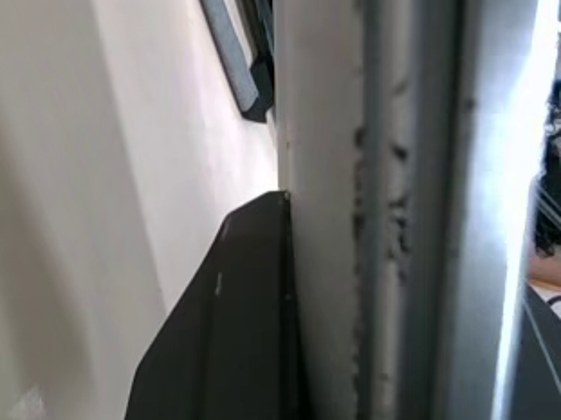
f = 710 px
> From point (220, 323), how far is point (248, 110)?
[A] 63.2 centimetres
[B] 37.4 centimetres
[C] 180.2 centimetres
[D] 106.7 centimetres
[B] 37.4 centimetres
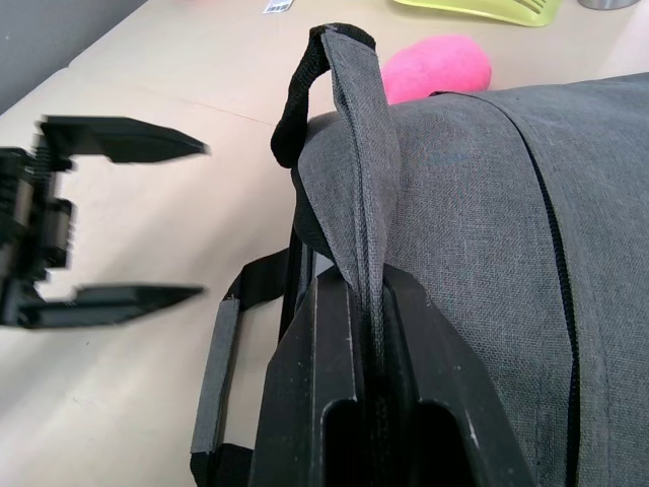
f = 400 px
> From point (478, 211), how far is point (581, 285)?
[A] 3.3 centimetres
[B] 1.7 centimetres
[A] 3.3 centimetres
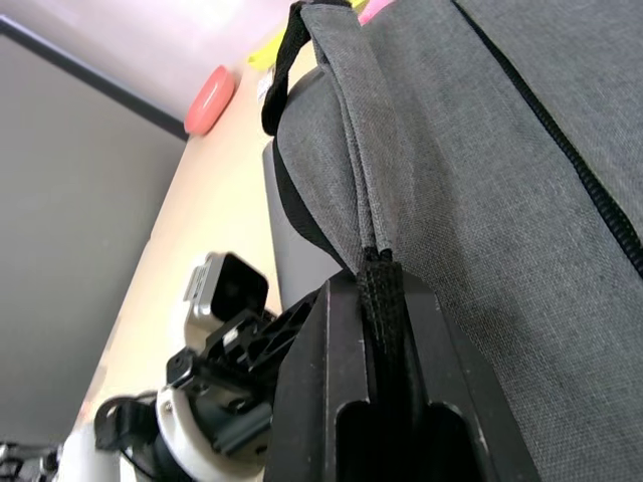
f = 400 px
> From point (300, 179), how far is point (580, 318)?
[A] 4.6 centimetres
[B] 23.1 centimetres
[C] 13.5 centimetres
[D] 7.9 centimetres
[D] 7.9 centimetres
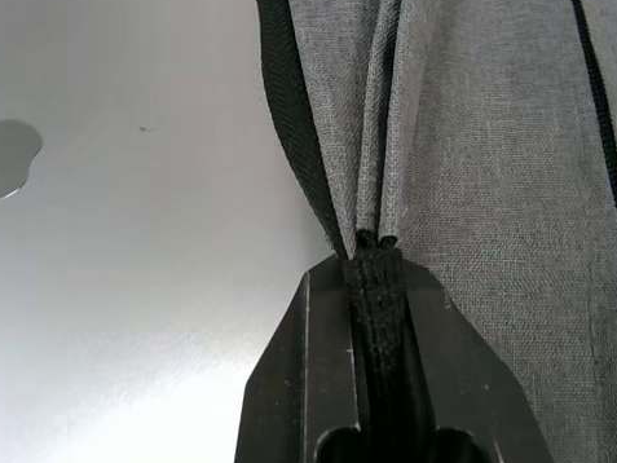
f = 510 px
> From point (554, 295), how far is point (458, 362)?
[A] 2.7 centimetres
[B] 4.1 centimetres
[B] 4.1 centimetres
